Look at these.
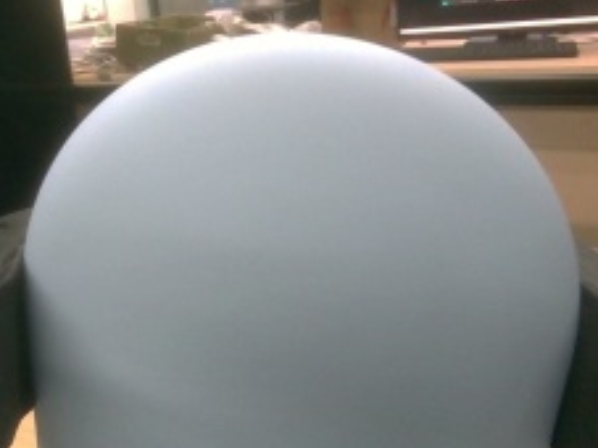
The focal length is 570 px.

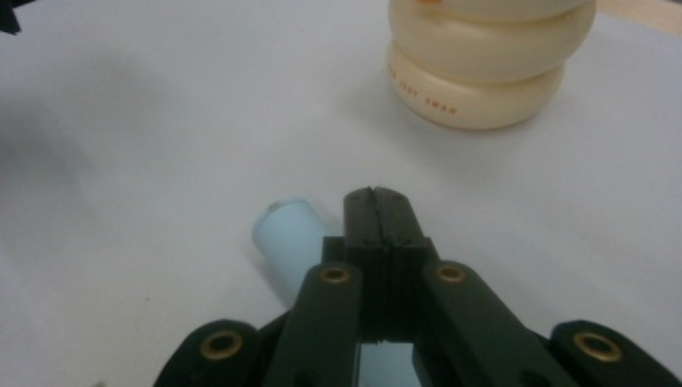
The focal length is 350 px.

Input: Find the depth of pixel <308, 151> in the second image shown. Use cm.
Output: ~21.0 centimeters
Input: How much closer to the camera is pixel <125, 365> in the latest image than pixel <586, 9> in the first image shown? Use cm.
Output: 143.4 centimeters
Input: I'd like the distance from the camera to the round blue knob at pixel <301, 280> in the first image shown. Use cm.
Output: ~6.8 centimeters
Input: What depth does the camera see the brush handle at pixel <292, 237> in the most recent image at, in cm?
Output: ~15.7 centimeters
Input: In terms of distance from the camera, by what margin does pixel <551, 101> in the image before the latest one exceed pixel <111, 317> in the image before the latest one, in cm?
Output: ~82.1 centimeters
